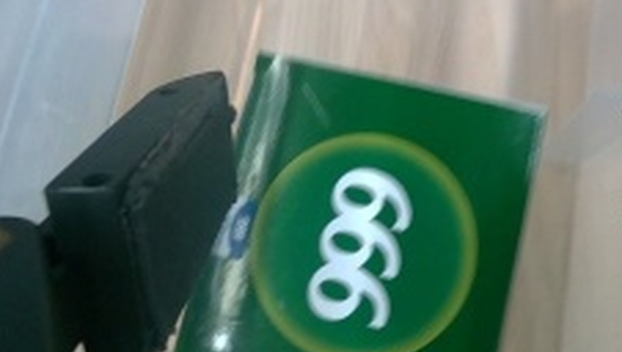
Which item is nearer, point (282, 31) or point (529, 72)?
point (529, 72)

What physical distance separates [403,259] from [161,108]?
0.241ft

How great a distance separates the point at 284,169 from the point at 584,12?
0.147 m

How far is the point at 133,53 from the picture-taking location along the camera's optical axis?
10.07 inches

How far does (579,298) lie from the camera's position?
0.206 metres

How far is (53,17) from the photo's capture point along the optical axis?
0.871ft

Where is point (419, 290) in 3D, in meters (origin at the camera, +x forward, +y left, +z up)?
(0.143, -0.026, -0.027)

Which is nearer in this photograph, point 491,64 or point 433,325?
point 433,325

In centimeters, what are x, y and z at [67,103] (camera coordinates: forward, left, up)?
(25.8, 9.7, 3.0)

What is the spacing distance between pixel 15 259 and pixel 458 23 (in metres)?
0.195

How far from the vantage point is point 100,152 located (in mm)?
83

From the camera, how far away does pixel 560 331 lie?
206 millimetres

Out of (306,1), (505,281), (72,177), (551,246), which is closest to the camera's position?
(72,177)

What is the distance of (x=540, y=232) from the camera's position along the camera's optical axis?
8.34 inches

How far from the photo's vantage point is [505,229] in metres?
0.141

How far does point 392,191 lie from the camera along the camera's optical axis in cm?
14.7

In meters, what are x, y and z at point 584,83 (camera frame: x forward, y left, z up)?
(0.216, -0.106, 0.035)

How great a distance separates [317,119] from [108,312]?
83 millimetres

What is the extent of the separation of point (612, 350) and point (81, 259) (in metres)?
0.189

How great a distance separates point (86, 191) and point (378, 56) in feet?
0.578

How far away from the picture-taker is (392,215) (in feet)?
0.479

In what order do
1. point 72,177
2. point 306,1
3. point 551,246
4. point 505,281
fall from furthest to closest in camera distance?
point 306,1, point 551,246, point 505,281, point 72,177

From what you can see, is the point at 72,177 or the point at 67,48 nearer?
the point at 72,177
